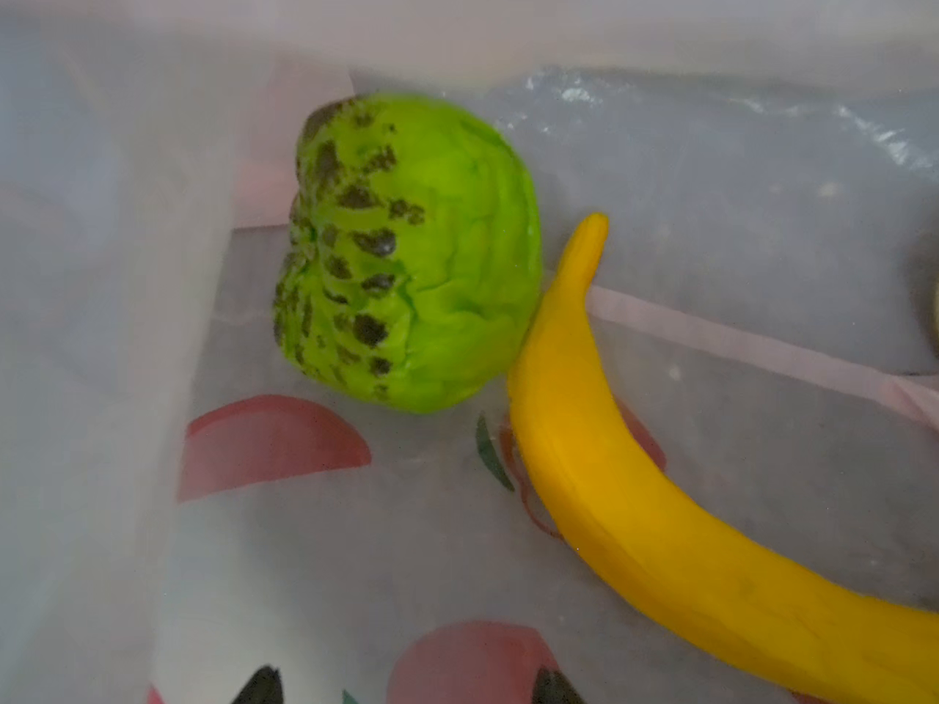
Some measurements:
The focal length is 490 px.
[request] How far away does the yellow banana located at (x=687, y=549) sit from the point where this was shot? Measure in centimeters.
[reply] around 11.7 cm
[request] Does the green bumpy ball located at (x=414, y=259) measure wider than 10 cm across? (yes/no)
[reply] no
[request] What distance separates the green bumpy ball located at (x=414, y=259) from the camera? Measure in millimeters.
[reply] around 107 mm
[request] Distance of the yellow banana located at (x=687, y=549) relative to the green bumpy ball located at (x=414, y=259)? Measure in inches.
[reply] around 3.6 in
